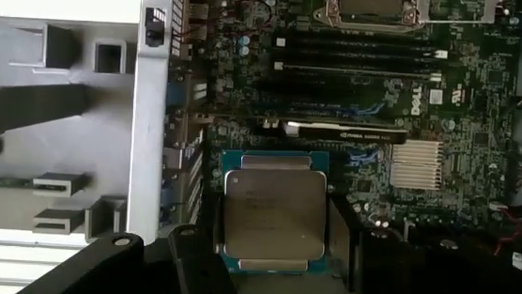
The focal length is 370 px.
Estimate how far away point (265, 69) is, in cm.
34.1
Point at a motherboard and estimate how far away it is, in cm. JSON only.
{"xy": [356, 32], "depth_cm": 34.0}
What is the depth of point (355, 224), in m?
0.12
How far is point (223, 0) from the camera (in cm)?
33.7
